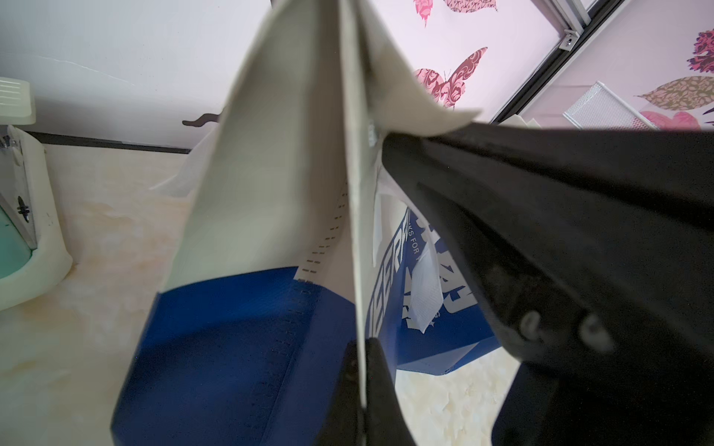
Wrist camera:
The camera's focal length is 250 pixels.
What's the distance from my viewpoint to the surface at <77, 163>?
28.4 cm
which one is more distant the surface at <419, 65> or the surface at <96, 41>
the surface at <419, 65>
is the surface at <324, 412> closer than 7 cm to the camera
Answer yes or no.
no
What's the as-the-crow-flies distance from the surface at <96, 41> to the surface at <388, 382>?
42.2 cm
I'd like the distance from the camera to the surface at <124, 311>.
22.9 cm
